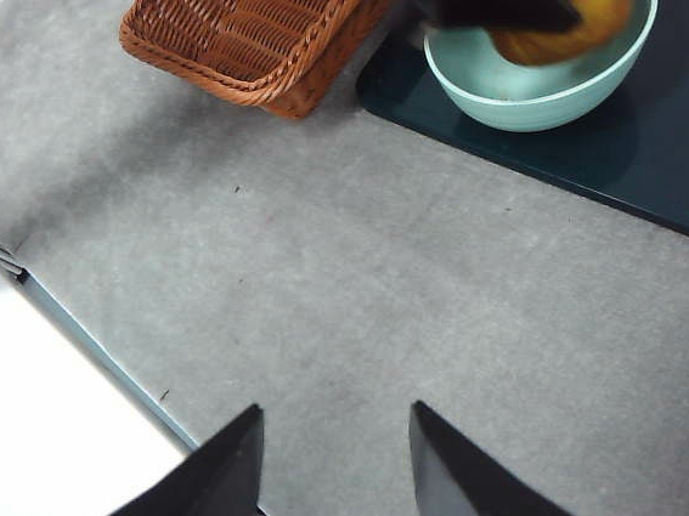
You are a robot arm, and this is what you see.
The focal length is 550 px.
What's the image-vertical offset of the basket at column 246, row 41 from the gripper's line in the wrist camera? In inches, please.
up by 3.9 inches

What's the forward offset of the basket at column 246, row 41 from the fingertips along the tool axis? In inches, please.
about 15.5 inches

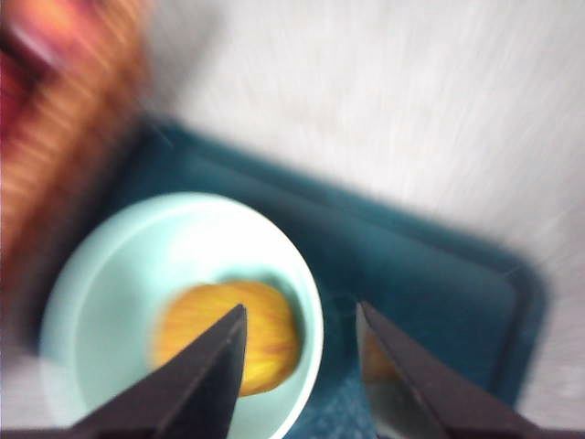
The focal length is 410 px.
What's the forward offset of the bowl at column 111, row 265 from the fingertips along the tool axis? In inches, please.
about 2.8 inches

